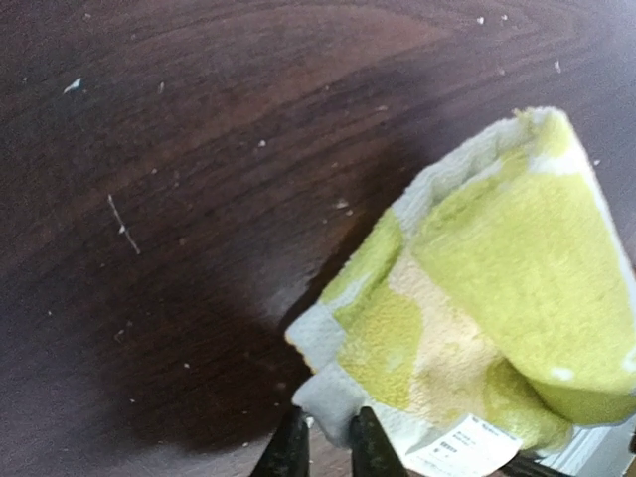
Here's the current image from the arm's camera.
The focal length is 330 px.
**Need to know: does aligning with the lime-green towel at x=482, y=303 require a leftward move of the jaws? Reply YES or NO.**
NO

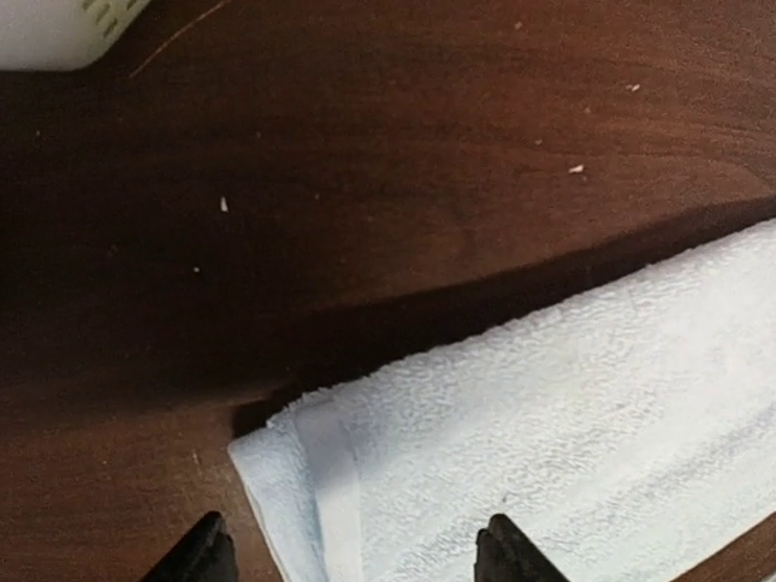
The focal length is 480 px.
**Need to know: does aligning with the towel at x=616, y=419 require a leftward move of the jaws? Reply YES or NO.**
NO

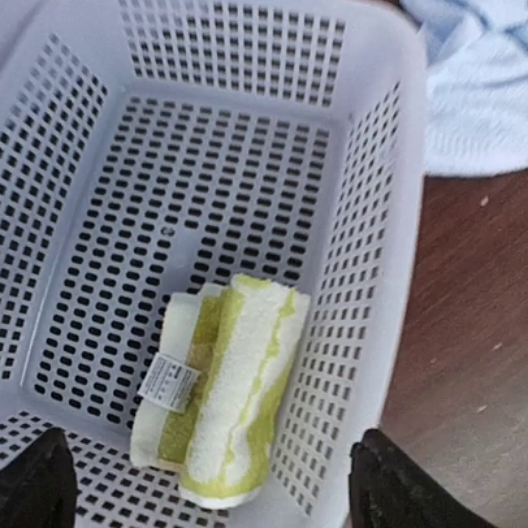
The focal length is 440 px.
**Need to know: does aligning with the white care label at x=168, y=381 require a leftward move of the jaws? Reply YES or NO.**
YES

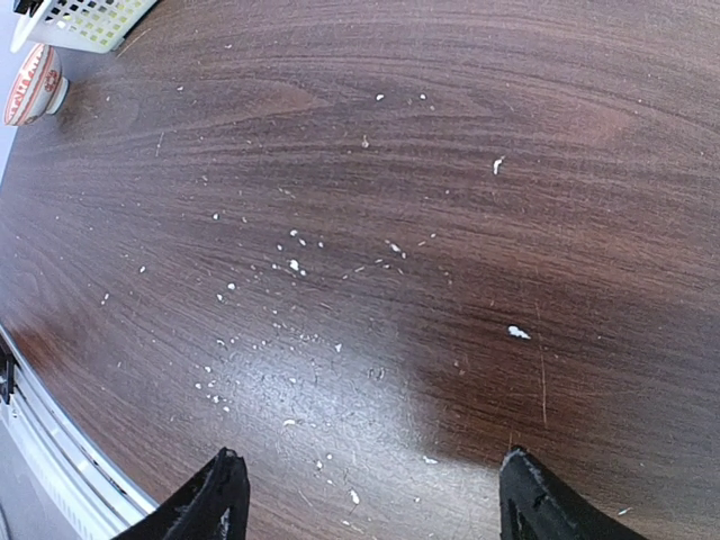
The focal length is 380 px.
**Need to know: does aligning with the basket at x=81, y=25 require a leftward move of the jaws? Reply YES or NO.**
YES

